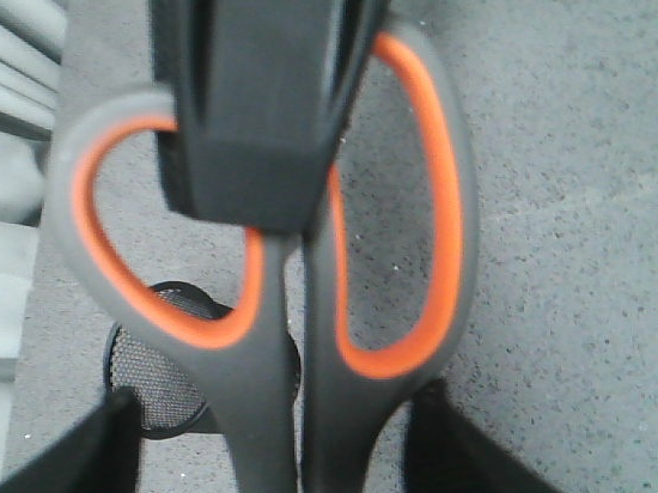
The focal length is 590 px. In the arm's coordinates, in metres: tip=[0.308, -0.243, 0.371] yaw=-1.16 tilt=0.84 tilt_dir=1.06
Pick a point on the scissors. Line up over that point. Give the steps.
Scissors: at (287, 360)
Spot straight below the gripper: (273, 431)
Error right in the picture ~ 0.005 m
Error up in the picture ~ 0.013 m
Picture right, in the arm's axes = (cos(yaw), sin(yaw)) = (cos(-1.16), sin(-1.16)) = (0.399, -0.917)
Picture up, in the arm's axes = (-sin(yaw), cos(yaw)) = (0.917, 0.399)
Move = error right * picture right + error up * picture up = 0.005 * (0.399, -0.917) + 0.013 * (0.917, 0.399) = (0.014, 0.001) m
Target = tip + move = (0.308, -0.243) + (0.014, 0.001) = (0.322, -0.242) m
Length of the move = sqrt(0.014**2 + 0.001**2) = 0.014 m
Already lined up (within 0.02 m)? 0.014 < 0.02, so yes
